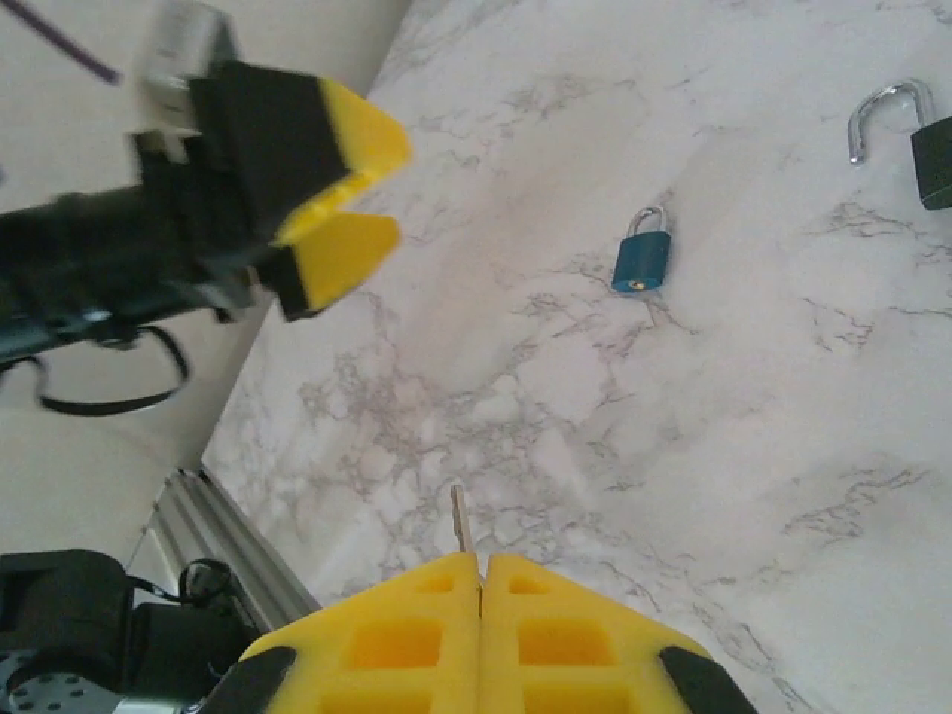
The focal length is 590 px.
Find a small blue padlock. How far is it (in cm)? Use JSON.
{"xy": [640, 267], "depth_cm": 26.2}
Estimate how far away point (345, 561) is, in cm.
36.0
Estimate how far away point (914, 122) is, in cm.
21.0
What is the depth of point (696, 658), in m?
0.062
